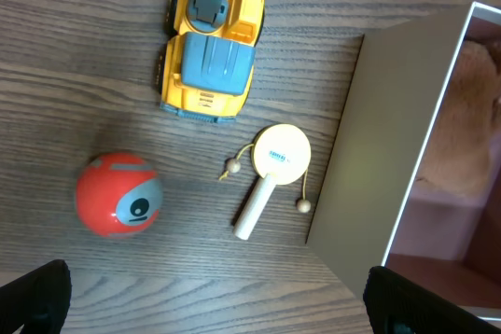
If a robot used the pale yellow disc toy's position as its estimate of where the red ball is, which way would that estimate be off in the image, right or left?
Right.
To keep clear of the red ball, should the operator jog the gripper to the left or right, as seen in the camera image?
Right.
